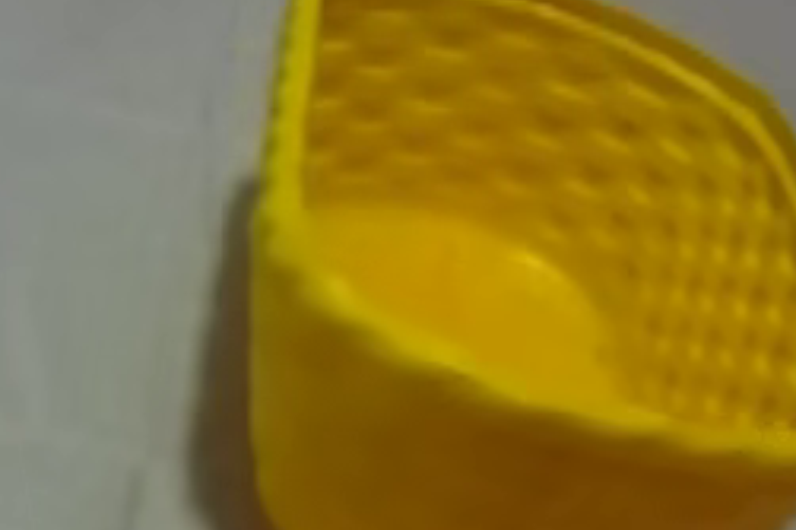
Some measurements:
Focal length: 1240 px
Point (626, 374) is 0.0in above the table.
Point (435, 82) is 2.2in above the table.
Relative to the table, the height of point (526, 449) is 3.6in.
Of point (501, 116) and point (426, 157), point (501, 116) is higher.
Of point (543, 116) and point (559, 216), point (543, 116) is higher.
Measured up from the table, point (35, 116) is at 0.0in.
